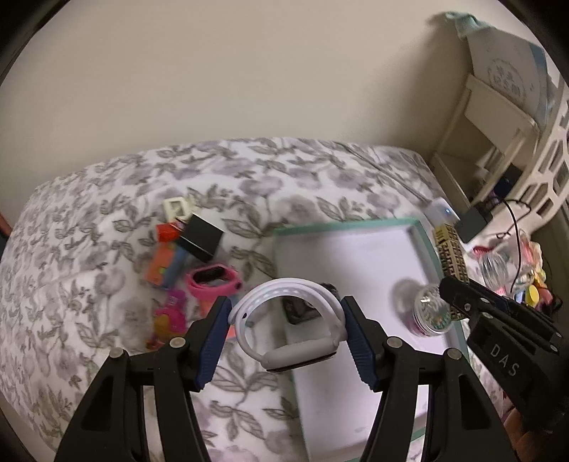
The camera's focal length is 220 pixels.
Compare the depth of pixel (395, 346) and pixel (343, 413); which is closer to the camera?
a. pixel (343, 413) b. pixel (395, 346)
b
What's the distance to pixel (163, 352) from the camera position?
a. 6.5 centimetres b. 3.9 centimetres
a
How far is pixel (395, 346) located from pixel (343, 413)?
a. 38.7 centimetres b. 18.5 centimetres c. 8.8 centimetres d. 81.0 centimetres
b
Could you figure out which of pixel (212, 176) and pixel (376, 248) is farther away?
a. pixel (376, 248) b. pixel (212, 176)
b
Checking: how far is pixel (201, 143) from my camera right now?
a. 73.6 centimetres b. 41.4 centimetres c. 130.6 centimetres
b
Find the distance between pixel (376, 248) and pixel (201, 143).
a. 40.2 centimetres b. 122.1 centimetres c. 84.3 centimetres d. 58.2 centimetres
a
